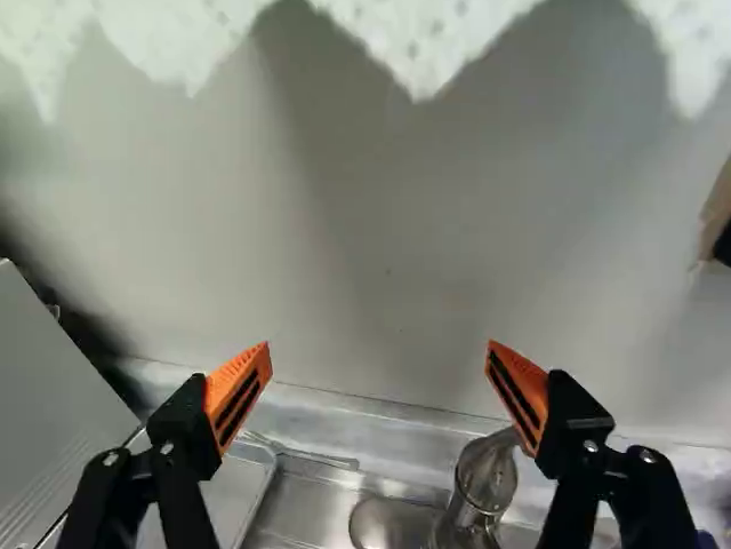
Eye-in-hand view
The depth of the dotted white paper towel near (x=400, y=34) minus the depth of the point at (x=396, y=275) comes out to -95 millimetres.
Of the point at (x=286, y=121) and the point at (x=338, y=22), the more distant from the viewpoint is the point at (x=286, y=121).
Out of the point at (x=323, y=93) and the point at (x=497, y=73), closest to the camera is the point at (x=497, y=73).
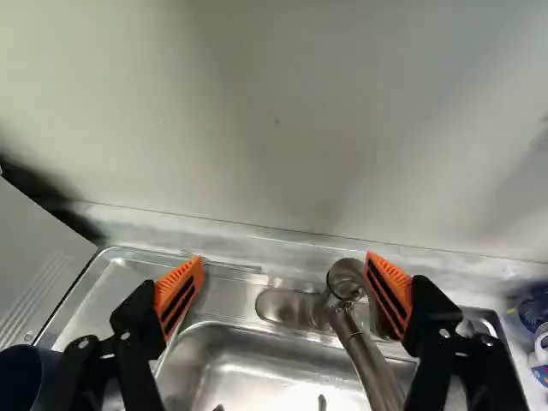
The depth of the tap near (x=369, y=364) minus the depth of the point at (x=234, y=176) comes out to -105 millimetres.
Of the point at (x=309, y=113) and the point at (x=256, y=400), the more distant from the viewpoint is the point at (x=256, y=400).
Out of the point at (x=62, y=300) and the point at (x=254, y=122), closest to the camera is the point at (x=254, y=122).
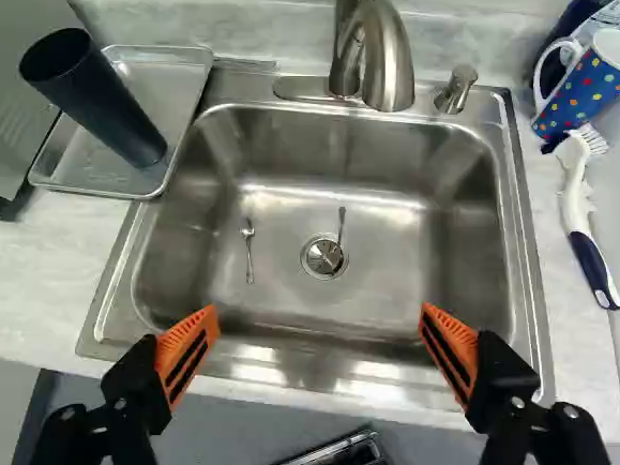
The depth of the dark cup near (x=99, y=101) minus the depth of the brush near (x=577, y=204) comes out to -50 millimetres.
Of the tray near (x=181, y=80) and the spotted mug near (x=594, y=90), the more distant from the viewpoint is the tray.
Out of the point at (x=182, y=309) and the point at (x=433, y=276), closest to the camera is the point at (x=182, y=309).
